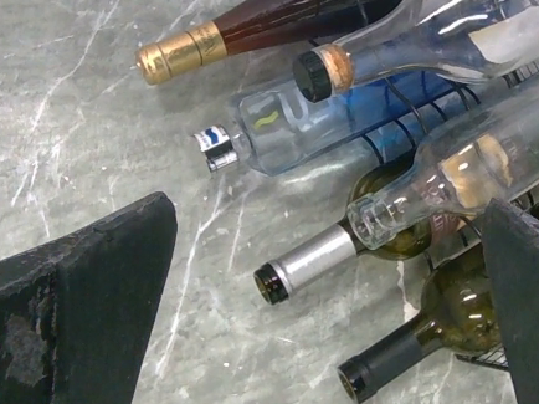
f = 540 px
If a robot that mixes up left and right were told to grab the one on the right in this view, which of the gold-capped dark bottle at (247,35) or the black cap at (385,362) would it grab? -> The gold-capped dark bottle.
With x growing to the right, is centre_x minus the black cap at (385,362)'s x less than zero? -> Yes.
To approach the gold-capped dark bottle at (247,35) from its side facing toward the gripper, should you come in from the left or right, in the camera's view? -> Right.
